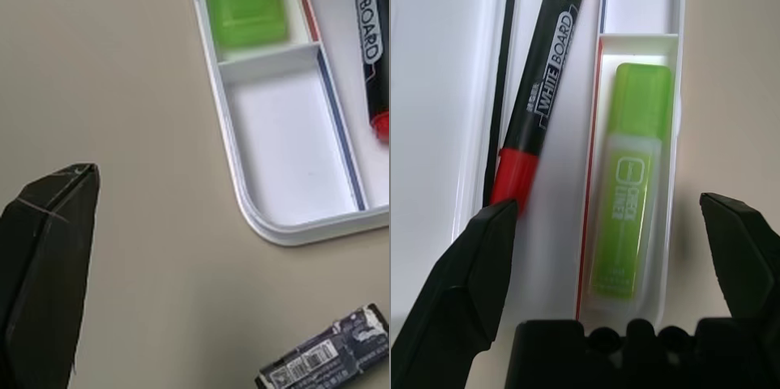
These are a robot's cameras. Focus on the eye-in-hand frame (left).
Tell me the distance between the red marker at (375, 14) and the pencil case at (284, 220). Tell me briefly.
~8 centimetres
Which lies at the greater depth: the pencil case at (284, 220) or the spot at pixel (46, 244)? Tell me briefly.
the pencil case at (284, 220)
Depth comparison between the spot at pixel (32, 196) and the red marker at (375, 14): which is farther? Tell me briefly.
The red marker at (375, 14), I'd say.
